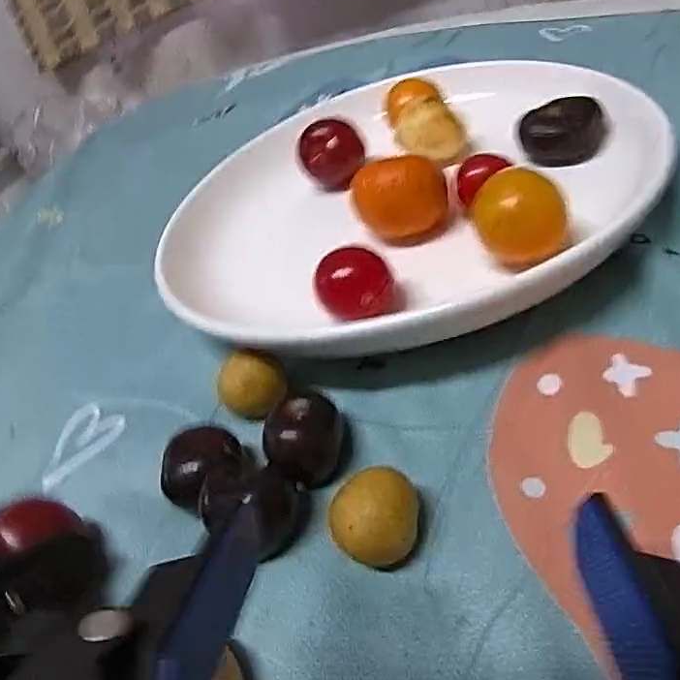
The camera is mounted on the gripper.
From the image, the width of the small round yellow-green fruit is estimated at 0.03 m.
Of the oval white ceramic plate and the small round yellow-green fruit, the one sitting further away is the oval white ceramic plate.
